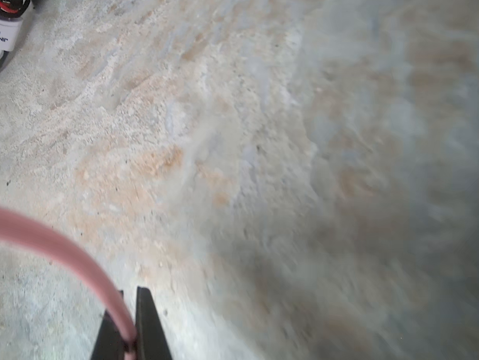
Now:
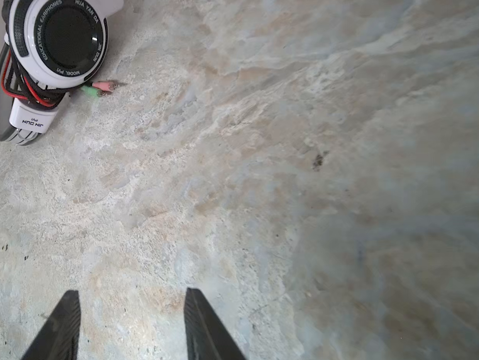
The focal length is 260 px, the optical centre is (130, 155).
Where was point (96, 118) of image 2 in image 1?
[64, 16]
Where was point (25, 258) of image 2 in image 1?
[7, 183]
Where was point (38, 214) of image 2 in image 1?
[15, 136]
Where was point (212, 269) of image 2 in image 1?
[206, 110]
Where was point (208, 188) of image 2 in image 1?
[194, 31]
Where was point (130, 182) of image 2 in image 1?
[108, 64]
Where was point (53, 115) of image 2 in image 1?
[17, 26]
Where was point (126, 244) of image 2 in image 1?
[111, 125]
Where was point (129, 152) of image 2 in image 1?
[103, 35]
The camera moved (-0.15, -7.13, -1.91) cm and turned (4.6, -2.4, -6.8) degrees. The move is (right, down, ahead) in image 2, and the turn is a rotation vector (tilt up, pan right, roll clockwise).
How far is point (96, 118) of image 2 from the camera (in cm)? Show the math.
In image 1: (64, 16)
Lens distortion: small, but non-square pixels can throw off triangulation
Estimated depth: about 27.9 cm
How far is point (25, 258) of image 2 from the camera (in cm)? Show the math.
In image 1: (7, 183)
Lens distortion: small, but non-square pixels can throw off triangulation
Estimated depth: about 28.4 cm
